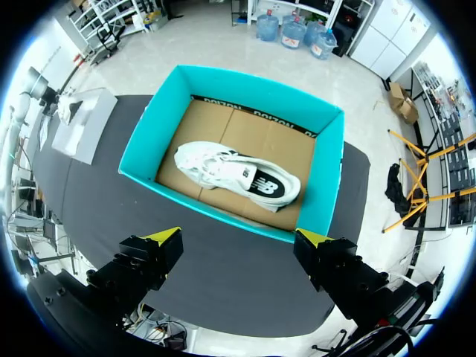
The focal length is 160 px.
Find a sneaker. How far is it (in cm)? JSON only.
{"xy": [212, 165], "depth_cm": 31.2}
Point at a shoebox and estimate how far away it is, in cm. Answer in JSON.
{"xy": [263, 118], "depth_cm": 42.0}
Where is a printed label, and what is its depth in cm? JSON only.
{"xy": [294, 44], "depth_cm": 135.8}
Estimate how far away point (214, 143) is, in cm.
35.7
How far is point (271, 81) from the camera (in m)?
0.278
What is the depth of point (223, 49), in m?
1.463
